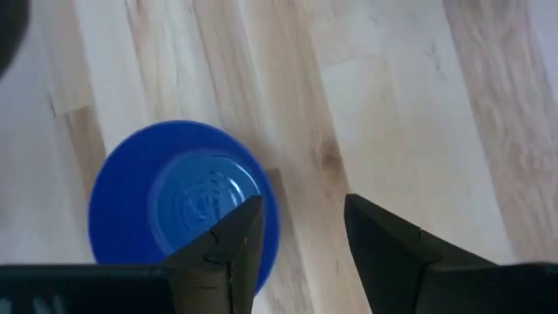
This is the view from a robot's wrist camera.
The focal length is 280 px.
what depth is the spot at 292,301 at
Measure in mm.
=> 198
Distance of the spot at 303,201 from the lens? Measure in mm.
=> 199
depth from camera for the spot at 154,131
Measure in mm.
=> 176
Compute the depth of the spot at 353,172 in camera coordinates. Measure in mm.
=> 194
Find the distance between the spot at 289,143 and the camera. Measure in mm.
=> 201
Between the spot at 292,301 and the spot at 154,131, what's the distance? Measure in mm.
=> 148
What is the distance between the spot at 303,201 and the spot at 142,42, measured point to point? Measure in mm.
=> 175
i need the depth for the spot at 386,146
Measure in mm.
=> 191
